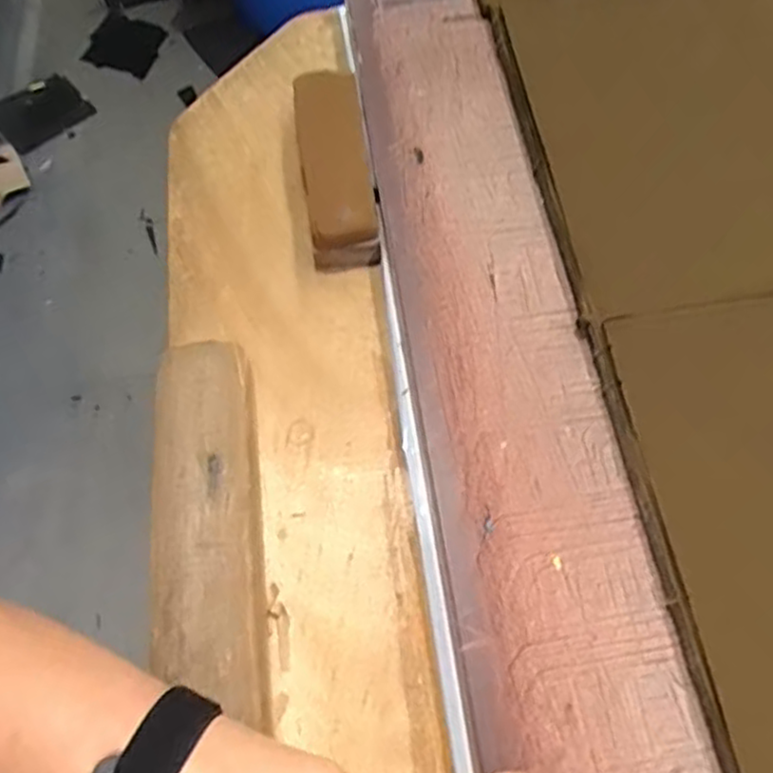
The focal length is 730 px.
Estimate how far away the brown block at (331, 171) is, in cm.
48.3
